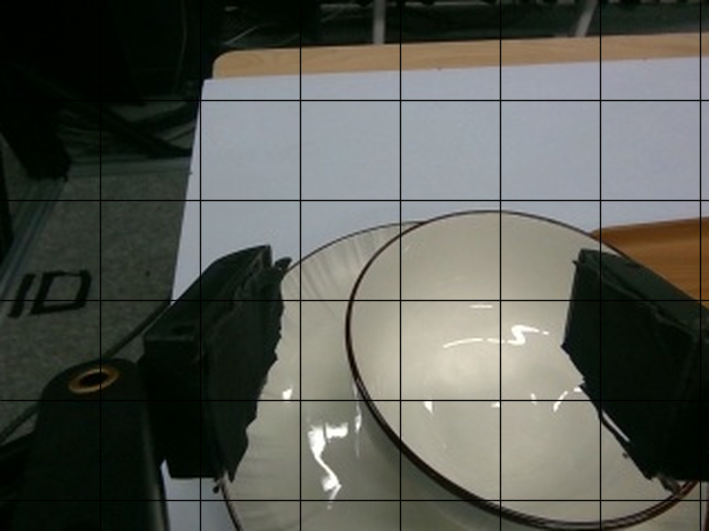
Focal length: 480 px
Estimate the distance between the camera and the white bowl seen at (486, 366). about 0.199 meters
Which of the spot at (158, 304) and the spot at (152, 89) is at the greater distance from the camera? the spot at (152, 89)
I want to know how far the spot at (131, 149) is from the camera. about 1.423 meters
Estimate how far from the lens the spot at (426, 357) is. about 0.194 meters
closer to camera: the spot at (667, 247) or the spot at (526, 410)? the spot at (526, 410)
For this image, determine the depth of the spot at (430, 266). about 0.183 meters
